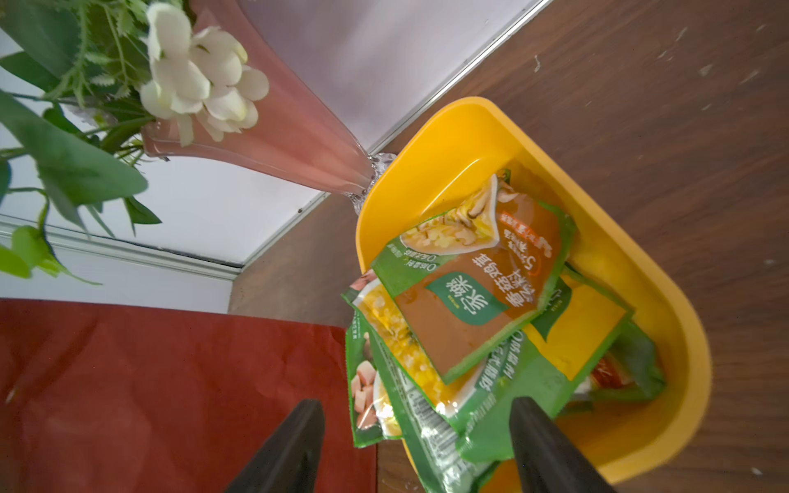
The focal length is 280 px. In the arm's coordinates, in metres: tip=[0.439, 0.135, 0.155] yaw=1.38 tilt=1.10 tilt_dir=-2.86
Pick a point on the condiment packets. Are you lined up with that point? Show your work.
Condiment packets: at (469, 298)
Spot straight below the gripper: (489, 402)
Error right in the picture ≈ -0.007 m
Error up in the picture ≈ 0.051 m
Picture right, in the arm's axes = (cos(yaw), sin(yaw)) = (cos(1.38), sin(1.38)) = (0.190, 0.982)
Picture up, in the arm's axes = (-sin(yaw), cos(yaw)) = (-0.982, 0.190)
Move = error right × picture right + error up × picture up = -0.007 × (0.190, 0.982) + 0.051 × (-0.982, 0.190) = (-0.051, 0.003) m
New position = tip + move = (0.439, 0.135) + (-0.051, 0.003) = (0.388, 0.138) m
Distance to move = √((-0.051)² + 0.003²) = 0.051 m
Lined up (within 0.02 m)? 0.051 ≥ 0.02, so no
